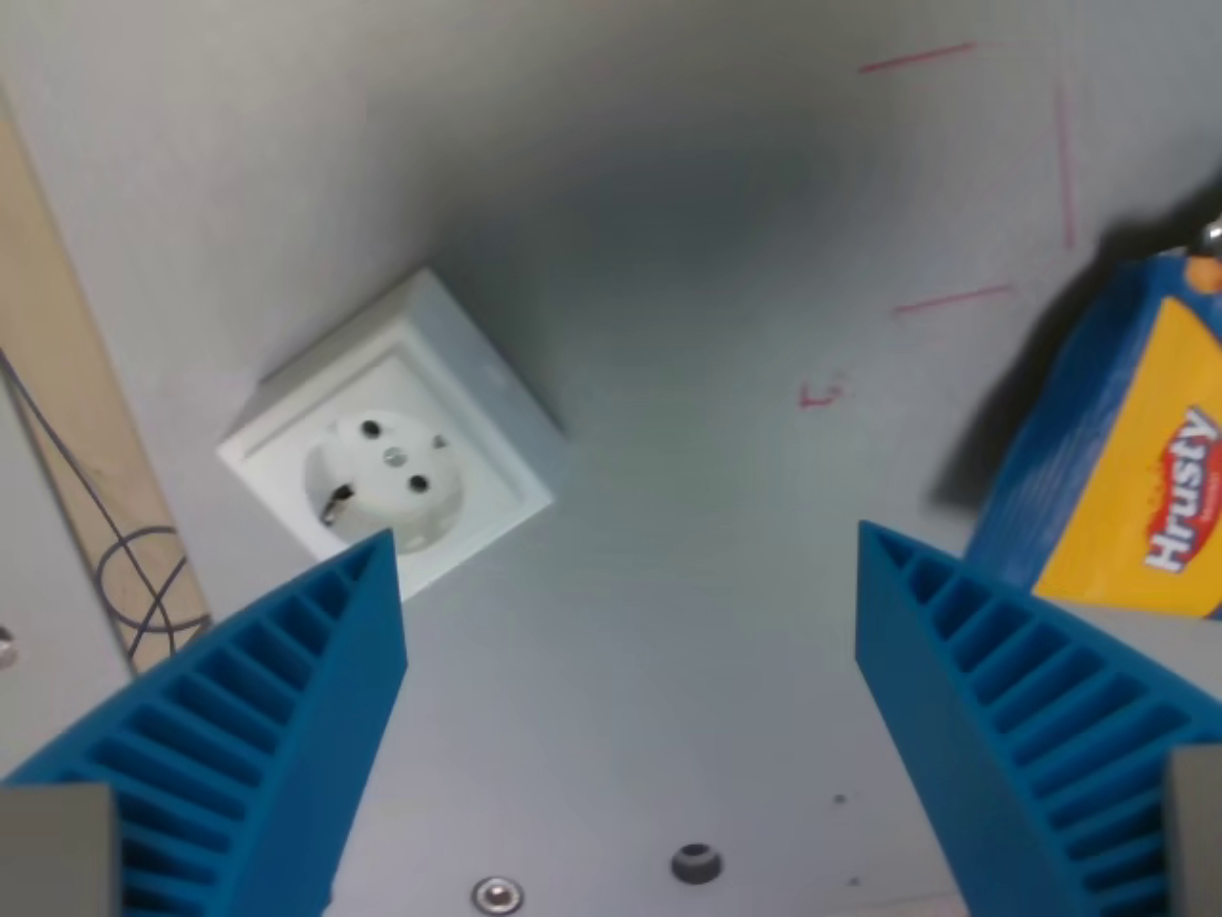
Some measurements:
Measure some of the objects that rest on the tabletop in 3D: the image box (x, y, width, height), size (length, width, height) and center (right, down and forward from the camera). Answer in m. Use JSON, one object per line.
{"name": "white power socket", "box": [220, 271, 345, 327], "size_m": [0.062, 0.062, 0.052], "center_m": [-0.056, -0.007, 0.311]}

